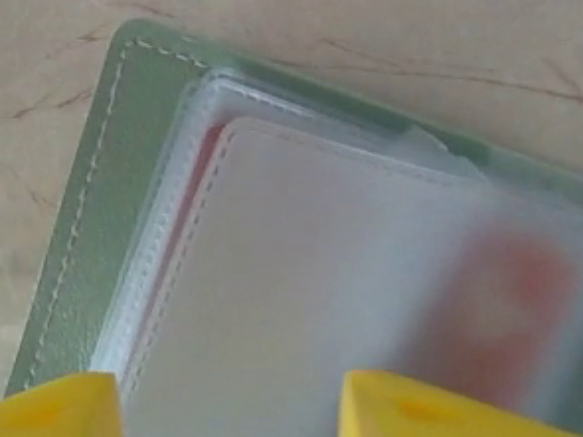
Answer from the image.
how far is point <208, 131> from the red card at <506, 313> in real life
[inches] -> Roughly 2.1 in.
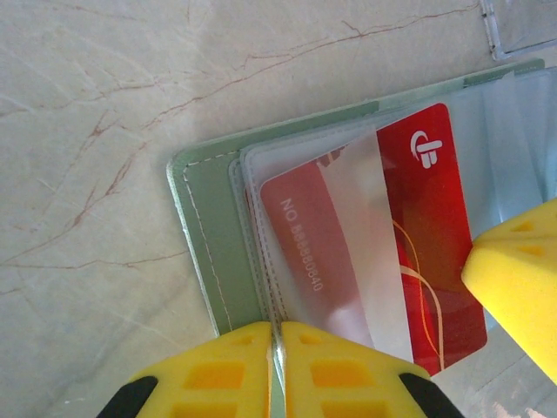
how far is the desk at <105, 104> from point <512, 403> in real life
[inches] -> Roughly 9.8 in.
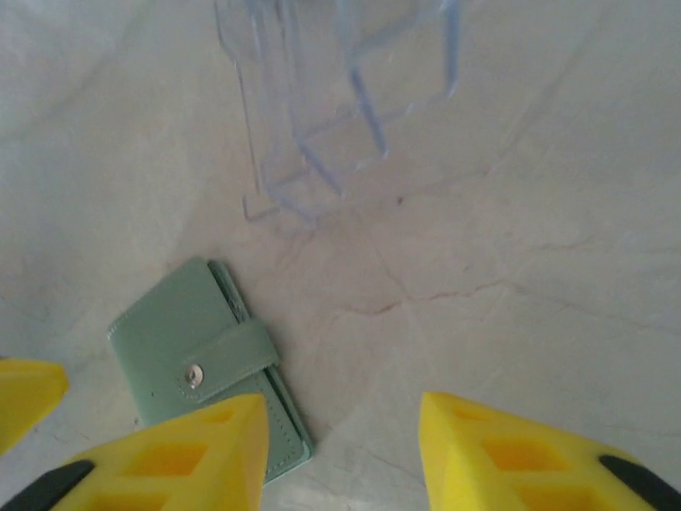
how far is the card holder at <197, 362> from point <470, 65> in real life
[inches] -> Roughly 6.7 in.
